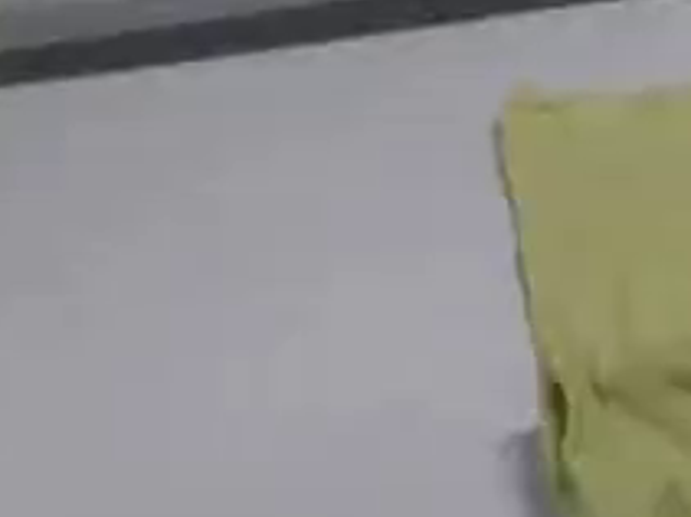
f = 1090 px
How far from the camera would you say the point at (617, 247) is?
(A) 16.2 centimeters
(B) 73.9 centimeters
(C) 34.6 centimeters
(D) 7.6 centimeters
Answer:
(C) 34.6 centimeters
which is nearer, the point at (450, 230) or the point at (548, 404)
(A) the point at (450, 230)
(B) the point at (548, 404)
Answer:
(B) the point at (548, 404)
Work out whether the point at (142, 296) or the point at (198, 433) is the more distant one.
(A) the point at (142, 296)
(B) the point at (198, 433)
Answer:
(A) the point at (142, 296)
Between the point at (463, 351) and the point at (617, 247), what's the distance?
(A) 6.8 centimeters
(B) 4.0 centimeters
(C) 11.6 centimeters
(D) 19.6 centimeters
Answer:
(A) 6.8 centimeters
